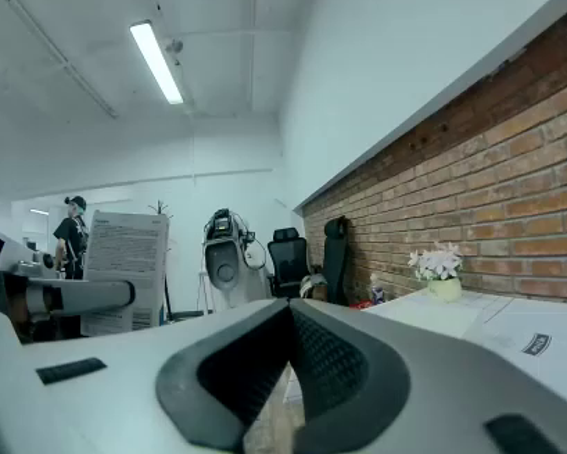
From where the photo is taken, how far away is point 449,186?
67.6cm

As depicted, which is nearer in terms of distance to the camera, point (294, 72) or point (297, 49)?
point (297, 49)

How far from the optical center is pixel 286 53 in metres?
2.004

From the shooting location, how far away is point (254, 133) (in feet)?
10.572

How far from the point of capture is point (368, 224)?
135.4cm

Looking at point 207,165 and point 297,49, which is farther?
point 207,165

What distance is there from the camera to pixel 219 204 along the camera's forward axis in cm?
305.3

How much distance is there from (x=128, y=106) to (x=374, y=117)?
375.6 cm

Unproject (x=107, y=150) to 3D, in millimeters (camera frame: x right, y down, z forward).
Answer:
(-3045, -1215, 2834)

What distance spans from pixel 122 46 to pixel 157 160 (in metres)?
1.737

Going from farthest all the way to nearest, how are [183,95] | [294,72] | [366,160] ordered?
[183,95] → [294,72] → [366,160]

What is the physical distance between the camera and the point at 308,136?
189.8cm

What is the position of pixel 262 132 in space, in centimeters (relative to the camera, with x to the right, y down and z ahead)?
(-35.3, -155.8, 324.0)

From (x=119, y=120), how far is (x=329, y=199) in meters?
3.842

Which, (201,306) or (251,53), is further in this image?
(201,306)

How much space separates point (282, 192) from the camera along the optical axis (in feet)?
10.490

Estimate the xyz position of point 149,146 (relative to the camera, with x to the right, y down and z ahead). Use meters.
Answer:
(-2.232, -1.268, 2.950)

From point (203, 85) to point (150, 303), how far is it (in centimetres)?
324.3

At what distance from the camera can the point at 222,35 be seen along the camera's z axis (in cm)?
170.2

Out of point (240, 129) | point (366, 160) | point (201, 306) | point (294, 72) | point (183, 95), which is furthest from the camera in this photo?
point (240, 129)

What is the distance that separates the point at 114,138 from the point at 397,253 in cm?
431.5

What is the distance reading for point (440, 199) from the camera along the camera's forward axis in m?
0.737

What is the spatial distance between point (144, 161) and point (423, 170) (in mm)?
3655
